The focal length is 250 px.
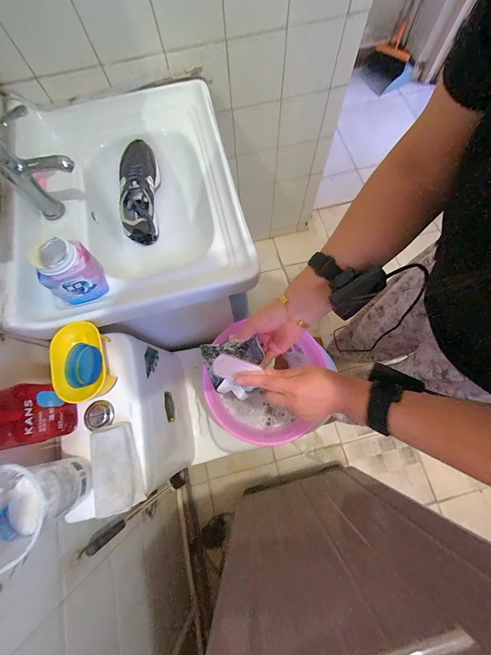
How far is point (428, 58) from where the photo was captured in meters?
1.692

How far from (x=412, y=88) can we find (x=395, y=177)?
2286 millimetres

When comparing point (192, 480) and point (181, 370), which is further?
point (192, 480)

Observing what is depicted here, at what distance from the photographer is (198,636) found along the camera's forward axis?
83.4 centimetres

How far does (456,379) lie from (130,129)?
944 millimetres

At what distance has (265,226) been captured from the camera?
1350mm

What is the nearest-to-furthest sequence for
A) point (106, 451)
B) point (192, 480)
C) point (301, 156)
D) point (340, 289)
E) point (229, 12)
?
1. point (340, 289)
2. point (106, 451)
3. point (229, 12)
4. point (301, 156)
5. point (192, 480)

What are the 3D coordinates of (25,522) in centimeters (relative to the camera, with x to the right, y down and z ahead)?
(-33.0, 29.3, 38.0)

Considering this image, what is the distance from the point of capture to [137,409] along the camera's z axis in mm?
506

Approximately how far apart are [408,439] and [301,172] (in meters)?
1.143

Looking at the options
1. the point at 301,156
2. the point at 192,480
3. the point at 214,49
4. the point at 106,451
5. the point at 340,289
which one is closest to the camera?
the point at 340,289

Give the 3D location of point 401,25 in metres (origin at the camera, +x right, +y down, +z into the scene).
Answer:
(1.000, -1.932, 1.620)

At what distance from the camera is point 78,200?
25.25 inches

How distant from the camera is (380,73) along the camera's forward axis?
5.699 feet

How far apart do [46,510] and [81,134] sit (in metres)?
0.863

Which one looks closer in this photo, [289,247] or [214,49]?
[214,49]

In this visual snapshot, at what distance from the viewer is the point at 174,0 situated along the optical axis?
575mm

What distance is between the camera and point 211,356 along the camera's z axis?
420mm

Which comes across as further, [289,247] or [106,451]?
[289,247]

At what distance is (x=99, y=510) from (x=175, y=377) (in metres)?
0.397

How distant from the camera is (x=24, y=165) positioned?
1.670 ft

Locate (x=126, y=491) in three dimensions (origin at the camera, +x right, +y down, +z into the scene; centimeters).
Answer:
(-21.0, 29.0, 44.7)

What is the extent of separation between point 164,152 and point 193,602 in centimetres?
148.7
